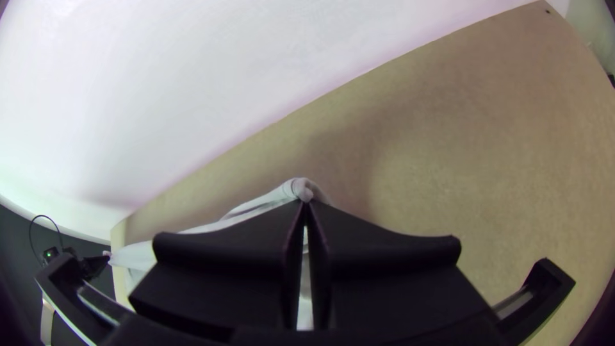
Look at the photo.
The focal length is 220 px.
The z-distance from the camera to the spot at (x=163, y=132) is 22 centimetres.
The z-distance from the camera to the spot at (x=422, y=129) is 14 centimetres.
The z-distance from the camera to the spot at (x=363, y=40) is 18 centimetres.
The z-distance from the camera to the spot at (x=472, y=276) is 9 centimetres.
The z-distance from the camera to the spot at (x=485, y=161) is 11 centimetres.
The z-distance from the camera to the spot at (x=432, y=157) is 13 centimetres.
